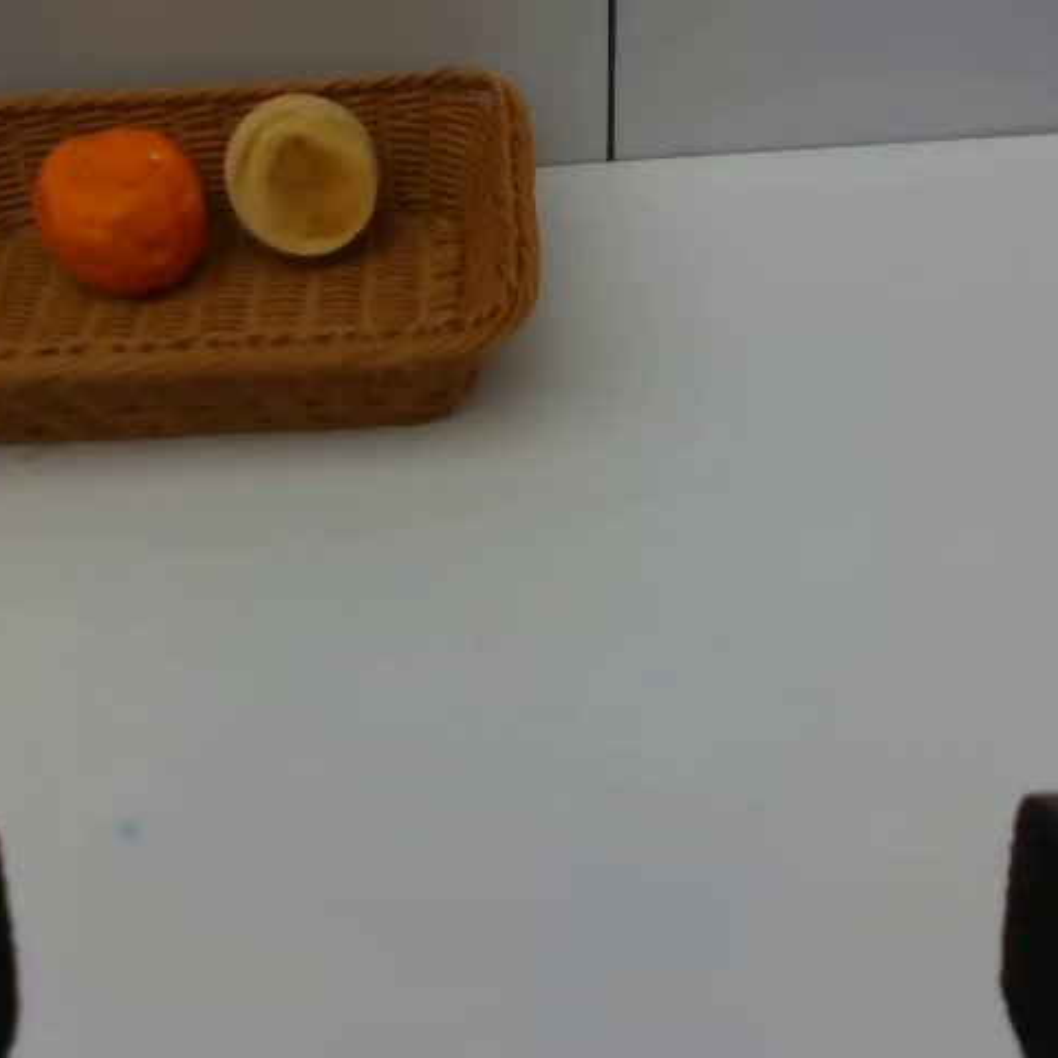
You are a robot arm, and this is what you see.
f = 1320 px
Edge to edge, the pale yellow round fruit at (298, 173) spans 65 mm.
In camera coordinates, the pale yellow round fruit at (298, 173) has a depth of 571 mm.
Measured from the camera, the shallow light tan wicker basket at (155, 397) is 524 mm away.
